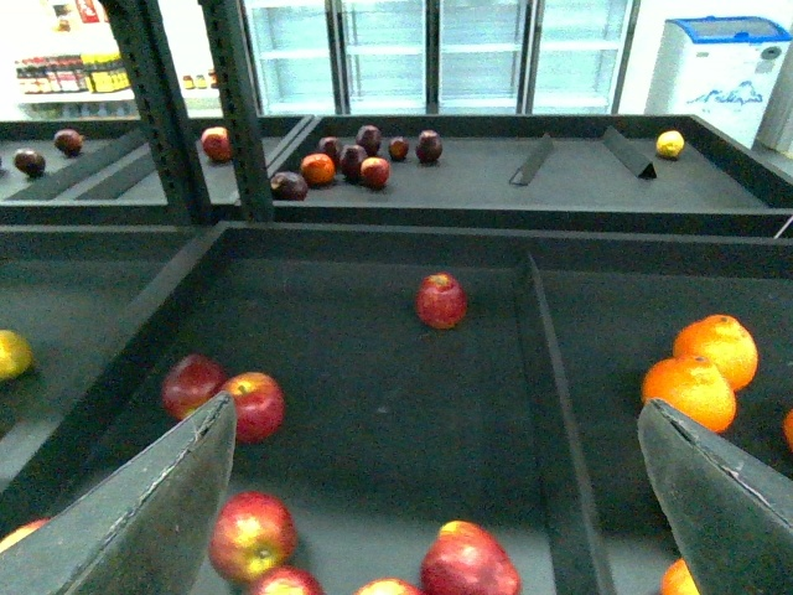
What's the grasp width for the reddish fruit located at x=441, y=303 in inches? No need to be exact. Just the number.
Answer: 3
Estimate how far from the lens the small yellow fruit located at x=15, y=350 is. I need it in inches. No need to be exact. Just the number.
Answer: 28
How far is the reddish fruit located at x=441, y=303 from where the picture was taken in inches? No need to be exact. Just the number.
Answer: 30
